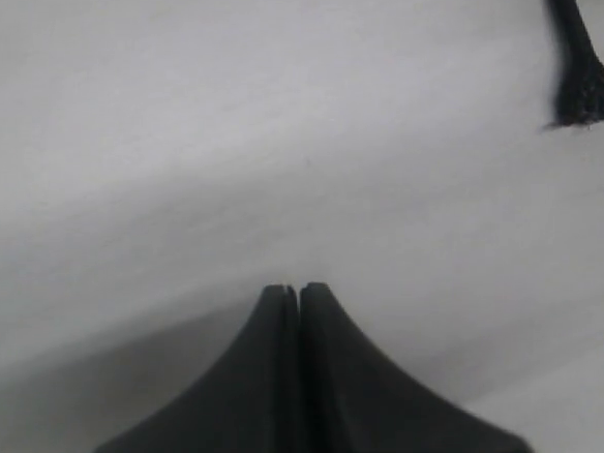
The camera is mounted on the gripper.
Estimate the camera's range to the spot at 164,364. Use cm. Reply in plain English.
Its depth is about 17.5 centimetres.
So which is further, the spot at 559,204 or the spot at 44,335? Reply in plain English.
It would be the spot at 559,204.
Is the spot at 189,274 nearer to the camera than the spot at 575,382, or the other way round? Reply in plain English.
I'd say the spot at 189,274.
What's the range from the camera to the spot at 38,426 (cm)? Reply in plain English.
16.9 centimetres.
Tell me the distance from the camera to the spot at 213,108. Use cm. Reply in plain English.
Close to 17.1 centimetres.
